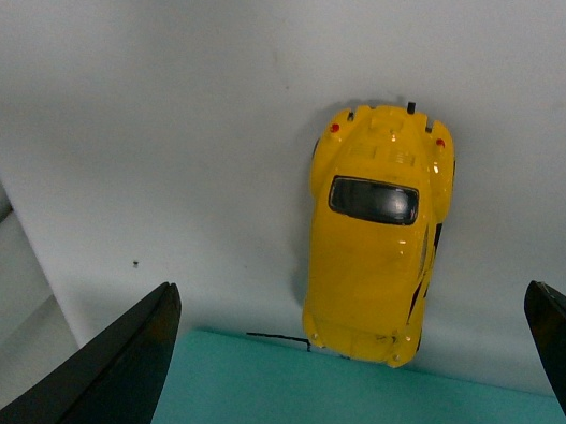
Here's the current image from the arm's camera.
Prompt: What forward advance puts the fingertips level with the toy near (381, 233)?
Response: 1.2 inches in the pointing direction.

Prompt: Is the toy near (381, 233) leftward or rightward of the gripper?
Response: Confirmed: right.

